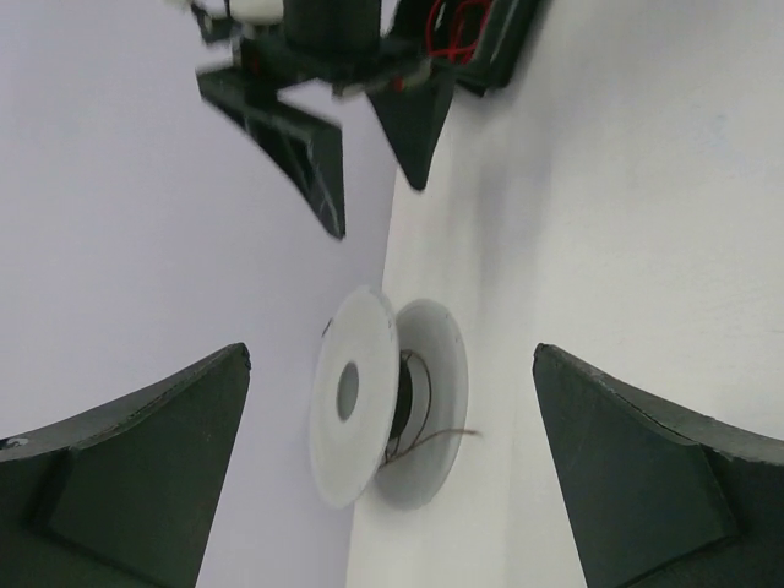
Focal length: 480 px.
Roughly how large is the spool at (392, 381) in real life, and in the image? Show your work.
True size ~ 18.0 cm
Edges: (378, 492), (401, 312)
Size in pixels = sqrt((401 - 378)**2 + (492 - 312)**2) = 181 px
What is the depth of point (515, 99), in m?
0.403
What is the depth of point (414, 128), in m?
0.328
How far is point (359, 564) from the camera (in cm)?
47.2
